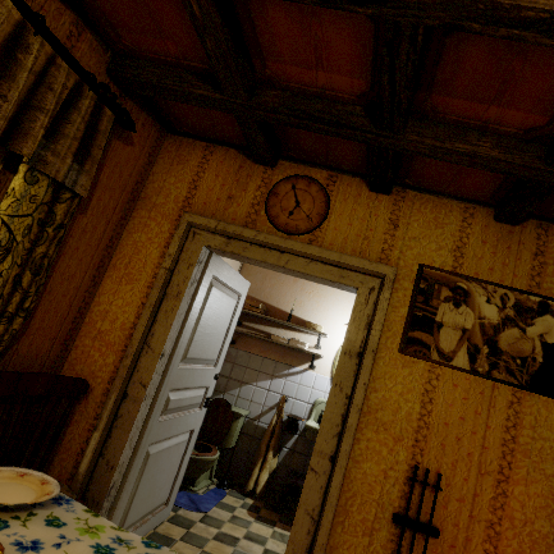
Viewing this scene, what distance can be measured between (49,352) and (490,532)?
9.08 feet

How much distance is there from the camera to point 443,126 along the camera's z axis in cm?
198

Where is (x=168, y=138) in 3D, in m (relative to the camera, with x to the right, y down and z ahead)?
(-0.81, -1.06, 3.16)

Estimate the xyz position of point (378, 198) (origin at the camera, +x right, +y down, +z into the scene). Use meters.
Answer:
(0.71, -0.55, 2.75)

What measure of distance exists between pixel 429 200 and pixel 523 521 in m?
1.95

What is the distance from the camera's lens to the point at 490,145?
1.91m

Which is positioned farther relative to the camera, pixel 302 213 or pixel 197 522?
pixel 197 522

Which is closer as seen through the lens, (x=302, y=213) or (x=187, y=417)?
(x=302, y=213)

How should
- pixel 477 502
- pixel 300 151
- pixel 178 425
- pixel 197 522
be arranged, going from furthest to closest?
1. pixel 197 522
2. pixel 178 425
3. pixel 300 151
4. pixel 477 502

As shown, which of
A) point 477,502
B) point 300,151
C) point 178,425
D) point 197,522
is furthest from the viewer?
point 197,522

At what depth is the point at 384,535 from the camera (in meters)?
2.32

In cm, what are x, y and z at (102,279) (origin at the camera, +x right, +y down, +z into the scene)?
(-118, 0, 298)

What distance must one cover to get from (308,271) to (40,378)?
162 centimetres

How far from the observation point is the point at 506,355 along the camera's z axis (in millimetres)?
2384

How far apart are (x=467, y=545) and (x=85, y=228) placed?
287 cm

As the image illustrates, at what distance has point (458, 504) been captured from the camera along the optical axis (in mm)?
2278

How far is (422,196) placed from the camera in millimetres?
2698

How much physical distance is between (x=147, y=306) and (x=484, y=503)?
2.34 metres

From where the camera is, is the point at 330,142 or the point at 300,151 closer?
the point at 330,142

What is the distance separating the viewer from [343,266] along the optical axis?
8.79 ft

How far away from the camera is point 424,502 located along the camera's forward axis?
232 centimetres

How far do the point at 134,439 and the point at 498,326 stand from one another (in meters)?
2.39

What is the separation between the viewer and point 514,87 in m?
1.59
